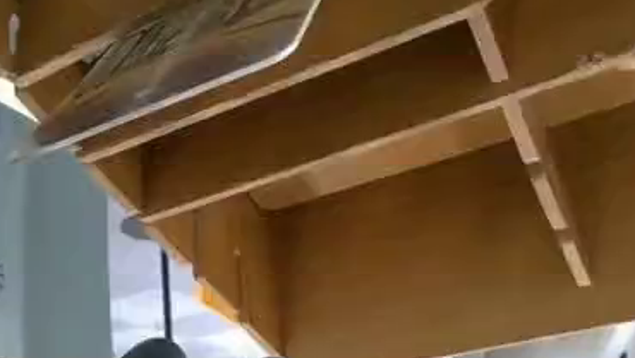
Compare the depth of point <374, 324> and point <11, 283>. Which is farther?
A) point <11, 283>
B) point <374, 324>
A
Can you tell if point <567, 143> is more than 0.09 m away from the camera?
A) No
B) Yes
B
In three-dimensional space, how far apart are point <374, 324> and point <429, 204>?
A) 0.07 m
B) 0.04 m
C) 0.02 m
B
What's the z-distance of point <95, 153> from the camera?
A) 0.18 m
B) 0.09 m
A
If I'm looking through this camera, how far away is point <347, 225>?
A) 0.37 m
B) 0.25 m
B
how far away is point <429, 204> from the camera in this shot
A) 0.24 m
B) 0.56 m
C) 0.37 m
D) 0.16 m
A
Checking: how far is point <244, 132> from my camera right now?
A) 0.19 m
B) 0.35 m
C) 0.10 m
D) 0.06 m
A
